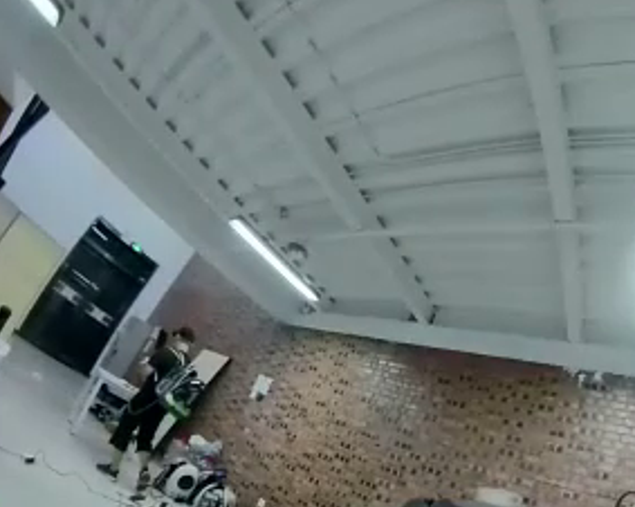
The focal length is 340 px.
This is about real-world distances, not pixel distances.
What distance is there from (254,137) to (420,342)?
233.1cm

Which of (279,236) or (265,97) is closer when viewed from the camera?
(265,97)

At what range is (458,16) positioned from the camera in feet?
4.53

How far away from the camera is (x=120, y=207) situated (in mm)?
7678

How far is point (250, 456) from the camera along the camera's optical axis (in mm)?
3427

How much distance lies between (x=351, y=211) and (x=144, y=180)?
2.30 meters

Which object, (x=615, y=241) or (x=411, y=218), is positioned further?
(x=411, y=218)

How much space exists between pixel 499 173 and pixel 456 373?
1.75 meters

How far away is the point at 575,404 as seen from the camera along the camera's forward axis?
71.51 inches

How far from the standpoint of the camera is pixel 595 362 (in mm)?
1921

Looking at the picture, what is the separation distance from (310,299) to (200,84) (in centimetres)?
211.5

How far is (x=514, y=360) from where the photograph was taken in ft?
7.83

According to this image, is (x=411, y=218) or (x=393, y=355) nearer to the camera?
(x=411, y=218)

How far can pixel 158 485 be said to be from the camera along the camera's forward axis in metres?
3.02

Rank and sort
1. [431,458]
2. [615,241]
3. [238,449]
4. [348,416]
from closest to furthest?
1. [615,241]
2. [431,458]
3. [348,416]
4. [238,449]

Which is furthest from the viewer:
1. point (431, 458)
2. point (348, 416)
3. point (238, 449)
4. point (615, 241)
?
point (238, 449)

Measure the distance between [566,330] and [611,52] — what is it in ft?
7.31

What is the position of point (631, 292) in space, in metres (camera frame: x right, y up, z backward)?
(2.160, -0.169, -1.722)

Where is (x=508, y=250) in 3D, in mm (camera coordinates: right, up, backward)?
(1340, 71, -2196)

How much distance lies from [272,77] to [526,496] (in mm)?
3212

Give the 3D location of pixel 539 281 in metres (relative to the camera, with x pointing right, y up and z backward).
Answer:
(1.661, -0.155, -2.215)

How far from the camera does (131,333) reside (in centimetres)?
731.6

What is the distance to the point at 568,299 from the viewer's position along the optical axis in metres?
1.93
